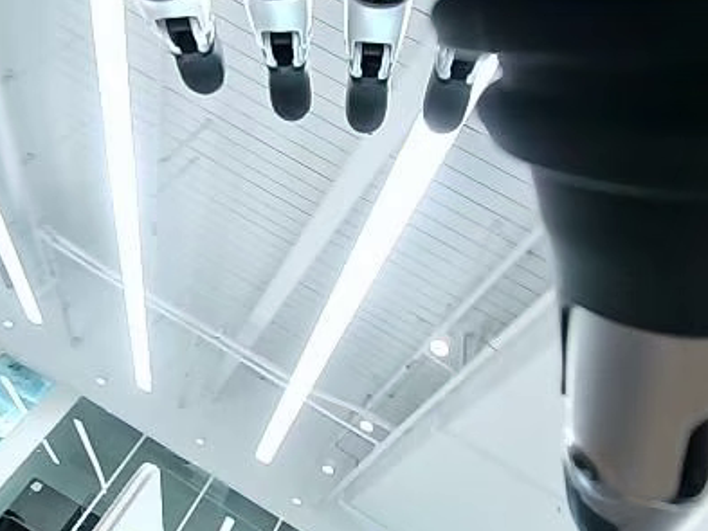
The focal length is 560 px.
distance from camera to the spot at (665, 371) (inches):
3
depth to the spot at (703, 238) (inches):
3
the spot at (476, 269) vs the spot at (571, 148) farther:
spot at (476, 269)
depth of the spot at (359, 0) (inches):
6
